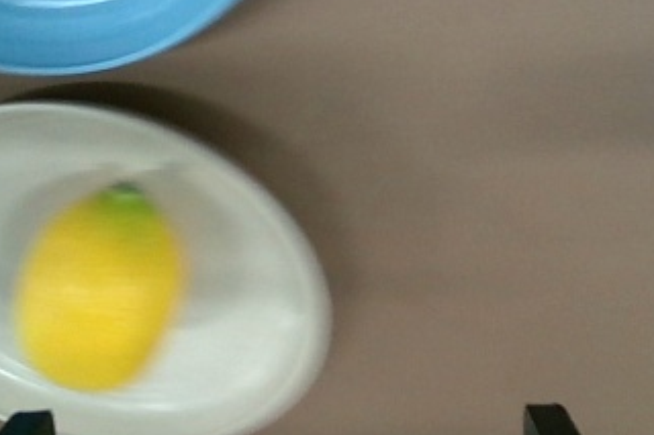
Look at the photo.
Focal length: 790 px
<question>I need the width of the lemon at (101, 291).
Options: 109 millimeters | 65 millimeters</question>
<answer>65 millimeters</answer>
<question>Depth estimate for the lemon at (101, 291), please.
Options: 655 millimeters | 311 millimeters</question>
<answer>311 millimeters</answer>
